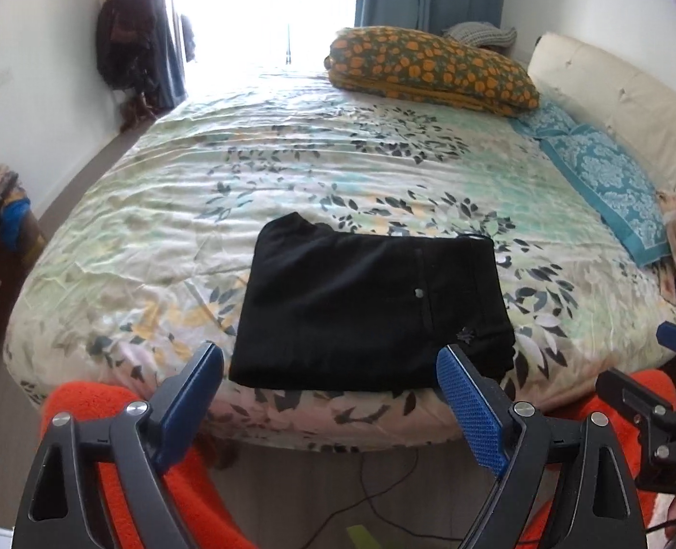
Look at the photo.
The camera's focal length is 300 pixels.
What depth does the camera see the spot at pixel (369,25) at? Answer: 1697 mm
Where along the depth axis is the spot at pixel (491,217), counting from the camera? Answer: 562 mm
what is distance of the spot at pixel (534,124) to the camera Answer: 980 mm
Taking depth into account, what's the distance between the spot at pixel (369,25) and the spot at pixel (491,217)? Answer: 2125 mm
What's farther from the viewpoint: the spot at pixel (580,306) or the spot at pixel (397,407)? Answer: the spot at pixel (580,306)
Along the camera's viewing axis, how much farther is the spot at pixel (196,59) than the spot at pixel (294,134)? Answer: 1705 mm
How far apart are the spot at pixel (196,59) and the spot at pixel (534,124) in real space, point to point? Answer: 3376 mm
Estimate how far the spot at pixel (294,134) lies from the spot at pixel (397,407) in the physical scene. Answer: 705 mm
